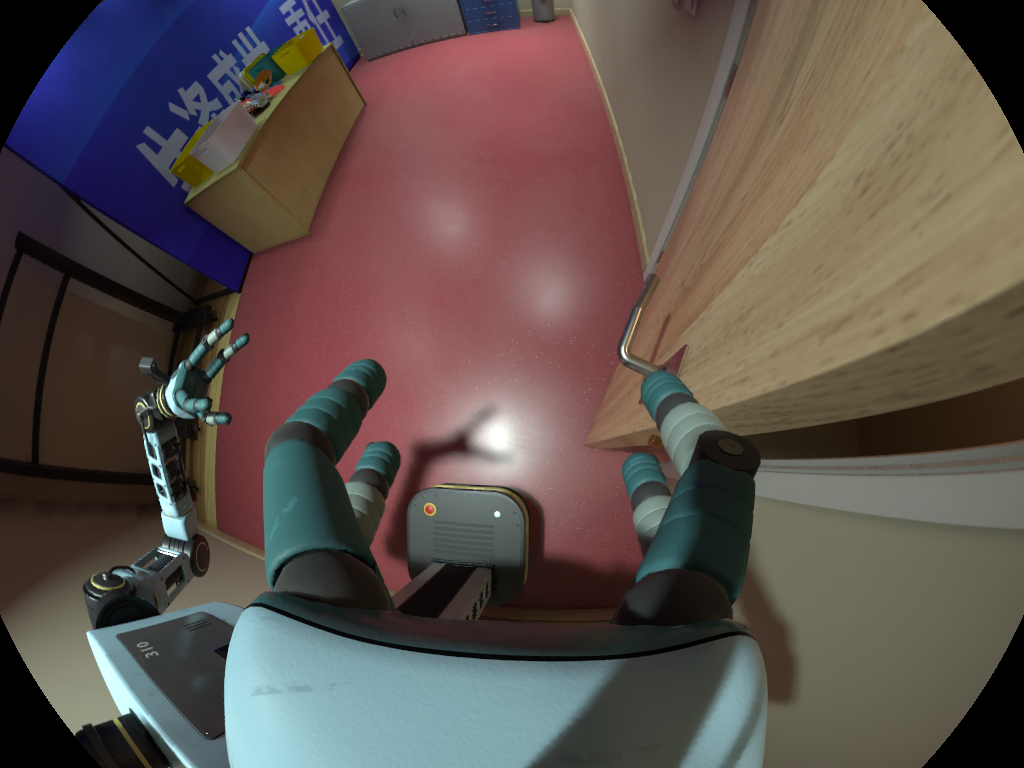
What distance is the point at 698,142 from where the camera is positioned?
64.3 cm

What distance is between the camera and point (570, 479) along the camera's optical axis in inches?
51.70

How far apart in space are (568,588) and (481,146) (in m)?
2.43

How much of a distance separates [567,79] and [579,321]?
6.920 feet

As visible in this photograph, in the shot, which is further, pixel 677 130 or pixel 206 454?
pixel 206 454

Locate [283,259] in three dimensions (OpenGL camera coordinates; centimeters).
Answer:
(-153.6, 83.7, -181.0)

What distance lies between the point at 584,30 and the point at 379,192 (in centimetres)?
241.3

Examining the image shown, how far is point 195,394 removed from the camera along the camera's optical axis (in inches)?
13.35

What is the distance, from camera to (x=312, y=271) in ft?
5.68

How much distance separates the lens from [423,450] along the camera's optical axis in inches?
55.91

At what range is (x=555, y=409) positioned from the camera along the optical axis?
137.7 cm

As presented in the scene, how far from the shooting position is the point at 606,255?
148.2 centimetres

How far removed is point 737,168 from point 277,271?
7.968 ft

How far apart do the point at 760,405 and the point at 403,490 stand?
1472mm

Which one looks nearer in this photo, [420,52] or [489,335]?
[489,335]

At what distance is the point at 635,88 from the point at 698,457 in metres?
1.75

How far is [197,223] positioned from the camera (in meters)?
1.32

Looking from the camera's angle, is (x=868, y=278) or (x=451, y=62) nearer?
(x=868, y=278)

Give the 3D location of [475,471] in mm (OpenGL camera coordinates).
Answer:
(-152, -364, -1372)

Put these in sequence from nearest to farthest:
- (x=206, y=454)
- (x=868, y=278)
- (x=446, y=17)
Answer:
(x=868, y=278), (x=206, y=454), (x=446, y=17)

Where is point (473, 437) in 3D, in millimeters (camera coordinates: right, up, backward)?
(-161, -224, -1402)

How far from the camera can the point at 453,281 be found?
1563 millimetres

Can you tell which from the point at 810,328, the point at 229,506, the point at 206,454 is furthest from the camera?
the point at 206,454
